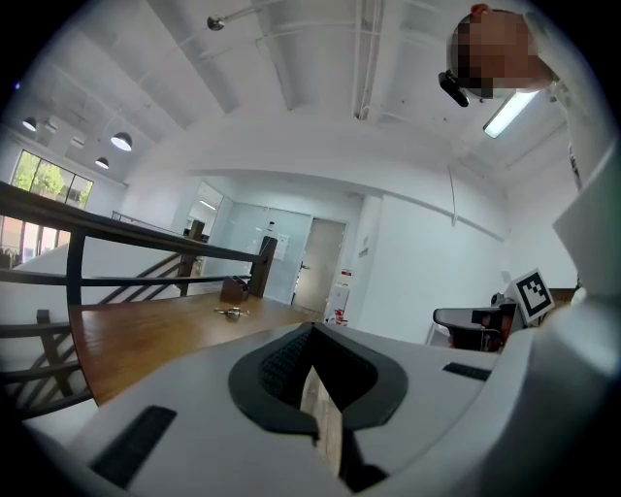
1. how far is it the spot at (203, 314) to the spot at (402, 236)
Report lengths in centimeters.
That's roughly 190 cm.
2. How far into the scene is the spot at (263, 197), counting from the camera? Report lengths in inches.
151 in.
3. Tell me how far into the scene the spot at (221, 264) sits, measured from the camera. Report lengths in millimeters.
Roughly 3705 mm from the viewpoint.
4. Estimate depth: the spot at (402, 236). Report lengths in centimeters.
154 cm from the camera.
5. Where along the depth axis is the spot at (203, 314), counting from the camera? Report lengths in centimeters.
Estimated at 54 cm.
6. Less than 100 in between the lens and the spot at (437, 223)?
yes
